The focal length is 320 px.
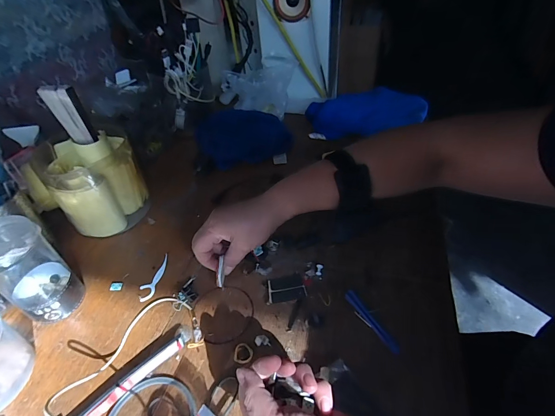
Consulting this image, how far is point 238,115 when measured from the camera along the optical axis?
2.085 feet

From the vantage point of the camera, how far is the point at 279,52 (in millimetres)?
693

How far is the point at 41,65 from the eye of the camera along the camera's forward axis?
1.911 ft

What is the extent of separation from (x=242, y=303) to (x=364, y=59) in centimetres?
171.3

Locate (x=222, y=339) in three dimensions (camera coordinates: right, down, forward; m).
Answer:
(-0.061, 0.146, 0.356)

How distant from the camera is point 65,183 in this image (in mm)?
423

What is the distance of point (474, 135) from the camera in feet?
1.02

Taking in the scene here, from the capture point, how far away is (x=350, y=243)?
429 millimetres

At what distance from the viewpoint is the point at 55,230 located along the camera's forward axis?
0.48 m

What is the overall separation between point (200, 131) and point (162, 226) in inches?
9.07

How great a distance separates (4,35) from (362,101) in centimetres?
62.5

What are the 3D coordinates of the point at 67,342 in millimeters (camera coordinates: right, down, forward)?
(-241, 154, 366)

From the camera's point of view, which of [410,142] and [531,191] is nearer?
[531,191]

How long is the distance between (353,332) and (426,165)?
0.651 ft

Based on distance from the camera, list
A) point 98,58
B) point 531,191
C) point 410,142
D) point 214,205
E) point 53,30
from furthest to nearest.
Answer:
1. point 98,58
2. point 53,30
3. point 214,205
4. point 410,142
5. point 531,191

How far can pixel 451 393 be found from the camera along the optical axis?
0.30m

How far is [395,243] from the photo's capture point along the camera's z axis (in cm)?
42.6

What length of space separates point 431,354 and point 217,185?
0.38 metres

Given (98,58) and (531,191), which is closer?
(531,191)

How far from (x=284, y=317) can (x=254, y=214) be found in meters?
0.12

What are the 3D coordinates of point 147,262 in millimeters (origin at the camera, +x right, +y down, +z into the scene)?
(-180, 76, 444)

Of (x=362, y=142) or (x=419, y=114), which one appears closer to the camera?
(x=362, y=142)

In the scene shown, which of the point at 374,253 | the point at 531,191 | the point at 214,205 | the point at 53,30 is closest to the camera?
the point at 531,191
